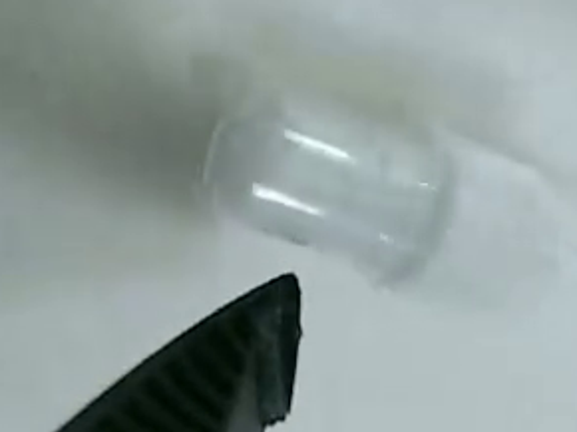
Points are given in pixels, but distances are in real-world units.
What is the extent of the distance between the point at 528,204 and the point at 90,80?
2.92 inches

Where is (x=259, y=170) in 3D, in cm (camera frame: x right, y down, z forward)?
(-0.4, -0.7, 13.4)

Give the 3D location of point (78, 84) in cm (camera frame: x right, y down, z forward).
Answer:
(-2.8, -1.7, 12.2)

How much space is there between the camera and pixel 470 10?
12.2cm

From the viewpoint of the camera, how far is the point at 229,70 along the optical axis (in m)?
0.123

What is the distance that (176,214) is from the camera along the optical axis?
140 millimetres

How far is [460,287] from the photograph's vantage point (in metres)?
0.159

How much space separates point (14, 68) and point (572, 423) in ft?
0.465

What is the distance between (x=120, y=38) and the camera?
118mm

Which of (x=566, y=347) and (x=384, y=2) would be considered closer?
(x=384, y=2)

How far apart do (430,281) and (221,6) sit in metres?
0.065

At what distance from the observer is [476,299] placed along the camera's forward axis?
16.2cm

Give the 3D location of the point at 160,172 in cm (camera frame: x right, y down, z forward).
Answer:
(-1.9, -0.6, 13.4)

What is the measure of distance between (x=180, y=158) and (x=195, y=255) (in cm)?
2.0

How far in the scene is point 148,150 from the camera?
0.131m

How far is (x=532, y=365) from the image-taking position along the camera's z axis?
0.587 feet

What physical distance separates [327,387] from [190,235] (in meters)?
0.045

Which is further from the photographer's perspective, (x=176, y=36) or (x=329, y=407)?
(x=329, y=407)

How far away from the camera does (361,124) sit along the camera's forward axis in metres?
0.132
